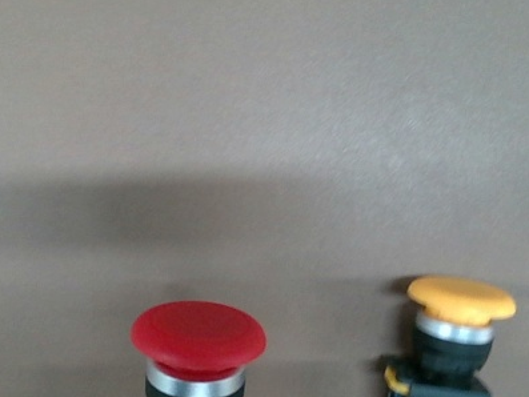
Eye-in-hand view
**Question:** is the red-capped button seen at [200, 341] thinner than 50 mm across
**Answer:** Yes.

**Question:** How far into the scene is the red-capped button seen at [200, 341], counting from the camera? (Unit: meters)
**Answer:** 0.135 m.

